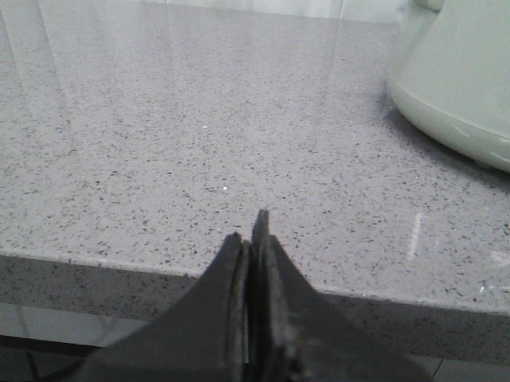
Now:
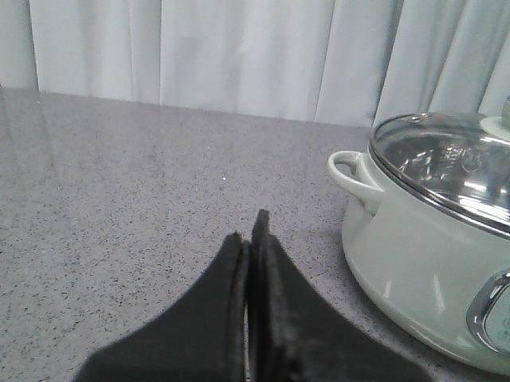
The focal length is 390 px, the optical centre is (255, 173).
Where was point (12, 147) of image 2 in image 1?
[5, 30]
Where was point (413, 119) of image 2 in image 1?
out of view
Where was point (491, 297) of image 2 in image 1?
out of view
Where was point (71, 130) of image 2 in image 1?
[69, 20]
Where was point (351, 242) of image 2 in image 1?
[402, 70]
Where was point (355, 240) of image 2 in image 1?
[408, 64]
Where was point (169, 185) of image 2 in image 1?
[179, 59]
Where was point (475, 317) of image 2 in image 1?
out of view
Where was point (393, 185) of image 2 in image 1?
out of view
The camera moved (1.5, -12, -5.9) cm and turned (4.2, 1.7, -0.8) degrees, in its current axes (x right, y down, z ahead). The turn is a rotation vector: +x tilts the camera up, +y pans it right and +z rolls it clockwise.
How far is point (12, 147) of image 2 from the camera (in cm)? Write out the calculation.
Same point in image 1: (5, 30)
Lens distortion: small
Without the rotation = (5, 30) rotated by (-4.2, -1.7, 0.8) degrees = (-3, 56)
Parallax in y = 56 - 147 = -91 px
Pixels from centre = 56 - 173 = -117 px
Depth = (focal length * move down - pixels from centre * move ahead) / parallax = (390 * (-12) - (-117) * (-5.9)) / (-91) = (-4680 - 690.3) / (-91) = -5370.3 / (-91) = 59.0 cm
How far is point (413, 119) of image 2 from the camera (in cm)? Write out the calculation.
Same point in image 1: out of view, so can't triangulate
Depth ≈ 42.6 cm
